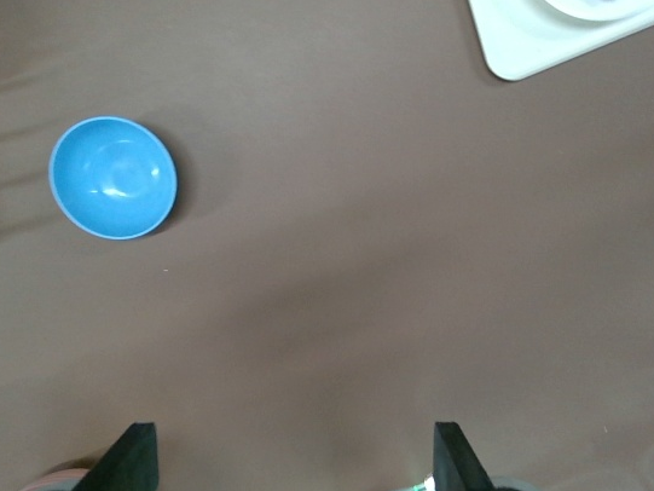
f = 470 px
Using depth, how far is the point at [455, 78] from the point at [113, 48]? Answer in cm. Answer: 40.1cm
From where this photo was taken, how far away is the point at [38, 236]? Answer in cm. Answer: 57.8cm
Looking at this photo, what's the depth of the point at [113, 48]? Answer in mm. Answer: 535mm
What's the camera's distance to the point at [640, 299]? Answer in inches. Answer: 25.6in
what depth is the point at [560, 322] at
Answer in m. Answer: 0.651m
